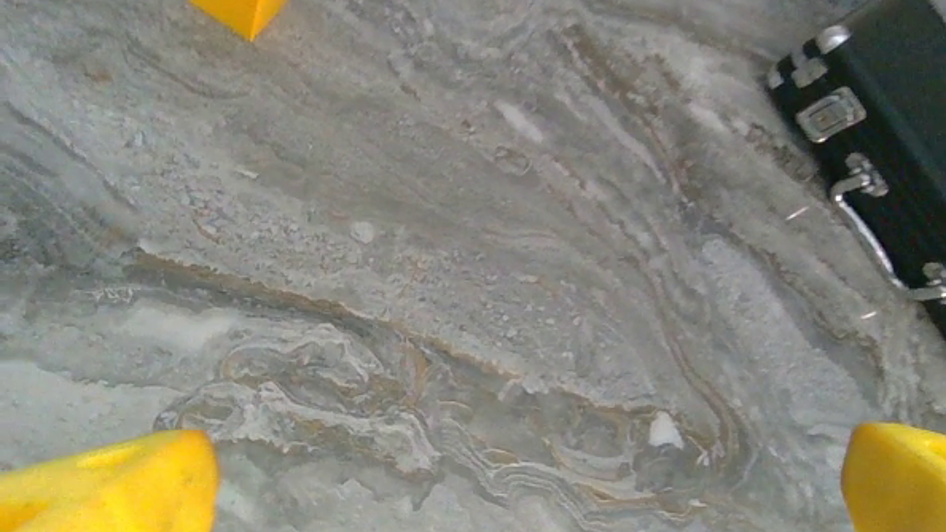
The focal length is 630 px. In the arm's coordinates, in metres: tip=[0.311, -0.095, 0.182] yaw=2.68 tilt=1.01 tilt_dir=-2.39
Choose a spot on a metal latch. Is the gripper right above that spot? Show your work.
Metal latch: pixel (840, 110)
Spot straight below the gripper: (297, 506)
Offset right in the picture ≈ 0.317 m
Offset up in the picture ≈ 0.261 m
Picture right, in the arm's axes = (cos(yaw), sin(yaw)) = (cos(2.68), sin(2.68)) = (-0.895, 0.445)
Picture up, in the arm's axes = (-sin(yaw), cos(yaw)) = (-0.445, -0.895)
Move = offset right × picture right + offset up × picture up = 0.317 × (-0.895, 0.445) + 0.261 × (-0.445, -0.895) = (-0.400, -0.093) m
New position = tip + move = (0.311, -0.095) + (-0.400, -0.093) = (-0.089, -0.188) m
Length of the move = √((-0.400)² + (-0.093)²) = 0.411 m
Lined up (within 0.02 m)? 0.411 ≥ 0.02, so no
